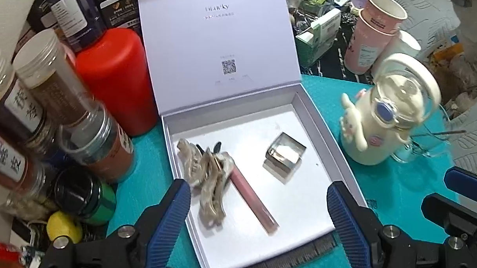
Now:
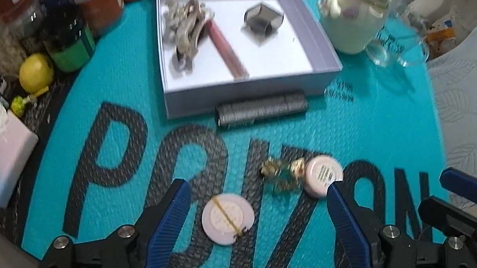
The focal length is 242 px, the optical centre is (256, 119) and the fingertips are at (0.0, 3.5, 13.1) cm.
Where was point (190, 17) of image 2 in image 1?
[210, 180]
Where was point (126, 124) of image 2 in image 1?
out of view
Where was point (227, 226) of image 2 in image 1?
out of view
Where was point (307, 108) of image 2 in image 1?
[334, 246]
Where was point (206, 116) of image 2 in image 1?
out of view
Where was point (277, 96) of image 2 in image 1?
[307, 245]
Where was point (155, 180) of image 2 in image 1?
out of view
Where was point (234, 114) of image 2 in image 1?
out of view
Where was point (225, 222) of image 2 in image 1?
out of view
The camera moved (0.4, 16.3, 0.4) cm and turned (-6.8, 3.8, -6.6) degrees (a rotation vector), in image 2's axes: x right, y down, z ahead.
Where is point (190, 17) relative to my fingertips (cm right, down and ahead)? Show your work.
Same point in image 1: (210, 180)
Lens distortion: too large to triangulate
Depth ≈ 28.2 cm
Right of the camera ≈ -8.4 cm
Down from the camera ≈ -13.1 cm
Offset = (right, down, depth) - fingertips = (-8.4, -13.1, 28.2) - (0.0, 3.5, 13.1) = (-8.4, -16.6, 15.1) cm
Between the fingers? no
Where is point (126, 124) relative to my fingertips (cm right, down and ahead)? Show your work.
Same point in image 1: out of view, so can't triangulate
Depth ≈ 26.0 cm
Right of the camera ≈ -15.5 cm
Down from the camera ≈ 0.6 cm
Offset = (right, down, depth) - fingertips = (-15.5, 0.6, 26.0) - (0.0, 3.5, 13.1) = (-15.5, -2.9, 12.9) cm
Between the fingers? no
